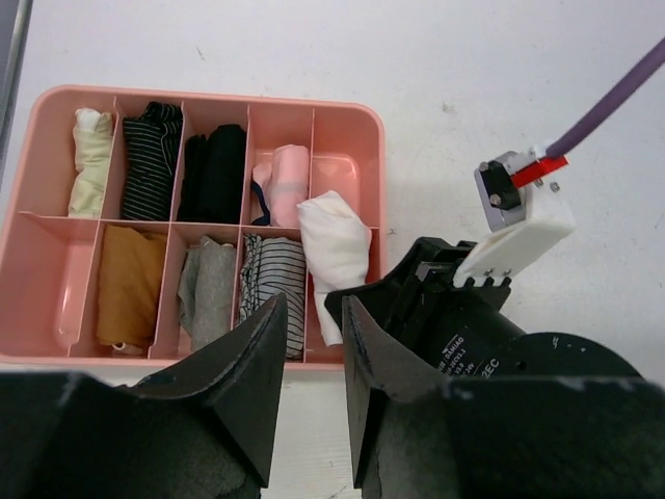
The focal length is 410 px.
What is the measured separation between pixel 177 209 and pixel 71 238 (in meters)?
0.119

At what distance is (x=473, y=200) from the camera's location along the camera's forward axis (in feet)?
1.478

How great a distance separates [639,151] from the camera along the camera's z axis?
0.486 m

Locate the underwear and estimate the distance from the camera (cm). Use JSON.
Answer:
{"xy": [335, 251], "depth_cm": 31.1}

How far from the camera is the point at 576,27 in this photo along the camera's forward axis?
0.527m

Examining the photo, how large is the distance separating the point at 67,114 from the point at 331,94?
0.887 ft

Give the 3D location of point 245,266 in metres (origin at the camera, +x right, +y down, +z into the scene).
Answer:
(-0.072, 0.011, 0.348)

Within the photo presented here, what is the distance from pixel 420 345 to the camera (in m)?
0.224

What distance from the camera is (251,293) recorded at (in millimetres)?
340

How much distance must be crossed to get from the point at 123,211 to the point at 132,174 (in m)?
0.036

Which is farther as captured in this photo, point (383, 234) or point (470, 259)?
point (383, 234)

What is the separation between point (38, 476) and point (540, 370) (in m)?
0.140

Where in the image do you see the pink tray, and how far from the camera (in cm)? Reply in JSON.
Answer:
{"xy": [208, 99], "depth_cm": 36.4}

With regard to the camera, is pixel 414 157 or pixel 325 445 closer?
pixel 325 445

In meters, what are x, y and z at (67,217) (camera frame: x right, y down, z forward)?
(-0.223, -0.031, 0.343)

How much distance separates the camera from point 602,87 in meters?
0.506

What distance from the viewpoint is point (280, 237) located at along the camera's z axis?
1.168ft

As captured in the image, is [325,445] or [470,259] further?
[325,445]

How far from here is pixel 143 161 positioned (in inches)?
14.46
